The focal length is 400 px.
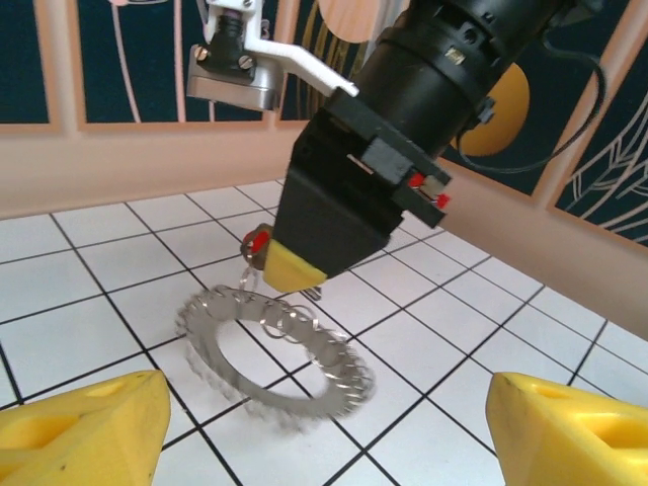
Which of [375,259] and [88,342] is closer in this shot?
[88,342]

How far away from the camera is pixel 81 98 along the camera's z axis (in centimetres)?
54.1

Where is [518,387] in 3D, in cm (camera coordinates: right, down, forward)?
(4.0, 2.9, 8.1)

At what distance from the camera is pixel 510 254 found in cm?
77.0

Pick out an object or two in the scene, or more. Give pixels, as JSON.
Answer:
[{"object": "keyring", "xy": [334, 371]}]

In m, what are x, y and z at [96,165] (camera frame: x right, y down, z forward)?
(-0.334, -0.118, 0.589)

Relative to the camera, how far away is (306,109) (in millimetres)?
833

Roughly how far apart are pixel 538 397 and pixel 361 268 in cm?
52.3

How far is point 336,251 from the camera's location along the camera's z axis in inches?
7.55

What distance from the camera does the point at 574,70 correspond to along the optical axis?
644 millimetres

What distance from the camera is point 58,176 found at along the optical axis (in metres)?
0.560

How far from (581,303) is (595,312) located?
0.99 inches

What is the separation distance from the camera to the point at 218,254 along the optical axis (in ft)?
1.806

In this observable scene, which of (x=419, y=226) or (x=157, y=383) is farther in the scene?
(x=419, y=226)

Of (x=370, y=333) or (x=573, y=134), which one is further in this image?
(x=573, y=134)

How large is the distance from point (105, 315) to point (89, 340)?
3.6 cm

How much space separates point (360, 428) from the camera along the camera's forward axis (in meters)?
0.362

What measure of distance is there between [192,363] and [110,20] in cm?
45.9
